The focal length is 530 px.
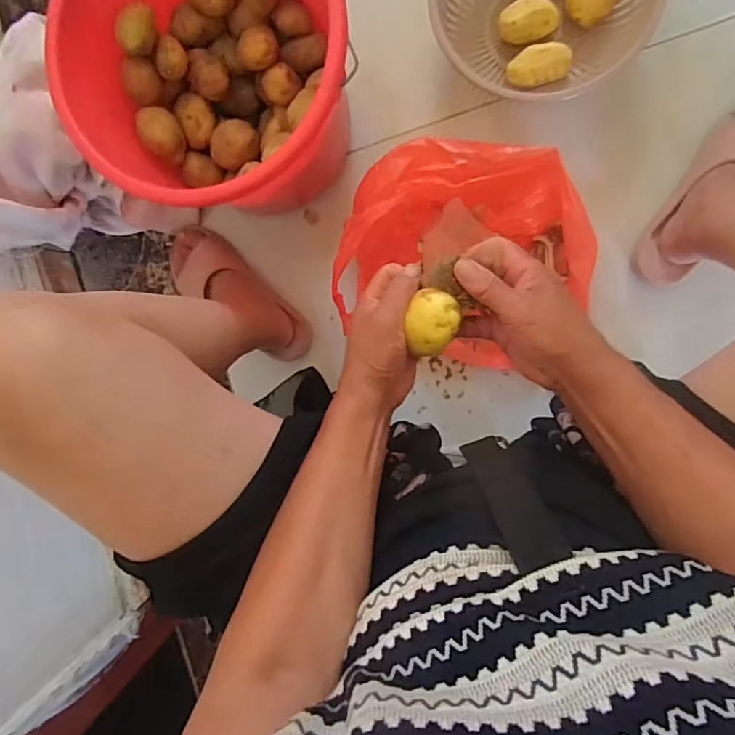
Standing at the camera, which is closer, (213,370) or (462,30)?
(213,370)

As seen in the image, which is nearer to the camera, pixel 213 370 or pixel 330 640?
pixel 330 640

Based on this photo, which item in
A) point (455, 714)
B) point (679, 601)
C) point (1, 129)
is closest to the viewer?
point (455, 714)

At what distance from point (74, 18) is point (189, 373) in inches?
16.01

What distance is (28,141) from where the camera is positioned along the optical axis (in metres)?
0.596

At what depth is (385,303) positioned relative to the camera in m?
0.405

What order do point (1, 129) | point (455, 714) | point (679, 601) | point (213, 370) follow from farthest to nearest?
point (1, 129), point (213, 370), point (679, 601), point (455, 714)

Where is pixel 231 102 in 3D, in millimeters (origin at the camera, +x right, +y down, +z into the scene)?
(-178, -346, 679)

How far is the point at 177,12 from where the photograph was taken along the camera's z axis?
58.8 centimetres

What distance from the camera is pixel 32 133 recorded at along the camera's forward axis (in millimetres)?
588

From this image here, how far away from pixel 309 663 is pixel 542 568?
0.156 meters

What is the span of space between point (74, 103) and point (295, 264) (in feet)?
1.689

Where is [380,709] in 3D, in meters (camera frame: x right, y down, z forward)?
(0.006, 0.156, 0.244)

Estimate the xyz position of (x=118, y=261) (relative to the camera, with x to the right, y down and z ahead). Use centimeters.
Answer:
(-37.5, -15.9, 78.6)

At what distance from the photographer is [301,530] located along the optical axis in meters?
0.366

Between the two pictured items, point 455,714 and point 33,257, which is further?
point 33,257

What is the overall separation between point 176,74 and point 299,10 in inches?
6.13

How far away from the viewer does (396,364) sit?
0.411 metres

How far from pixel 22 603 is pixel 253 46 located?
0.665m

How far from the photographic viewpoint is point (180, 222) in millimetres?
742

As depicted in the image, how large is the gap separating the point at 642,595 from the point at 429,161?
52.2cm

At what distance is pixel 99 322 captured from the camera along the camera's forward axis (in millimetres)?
329

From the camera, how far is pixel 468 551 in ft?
1.083
